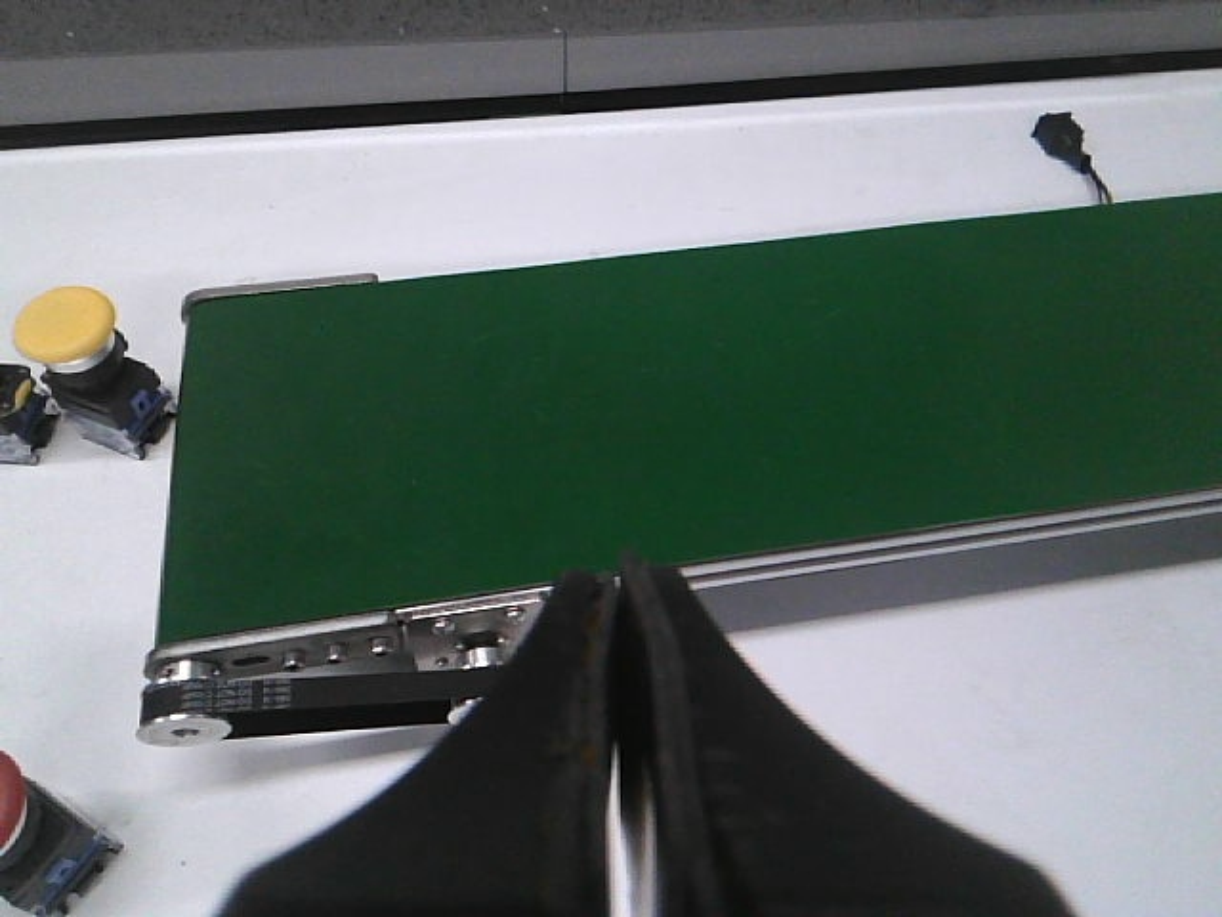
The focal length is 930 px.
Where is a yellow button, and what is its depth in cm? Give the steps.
Location: (62, 325)
Opposite edges: (14, 325), (113, 325)
Span in pixels = 113 − 14 = 99 px
Physical span ≈ 3.7 cm
Depth = focal length × physical span / span in pixels = 930 × 3.7 / 99 = 34.8 cm
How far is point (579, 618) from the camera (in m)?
0.102
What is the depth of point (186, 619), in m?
0.311
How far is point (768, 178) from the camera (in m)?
0.542
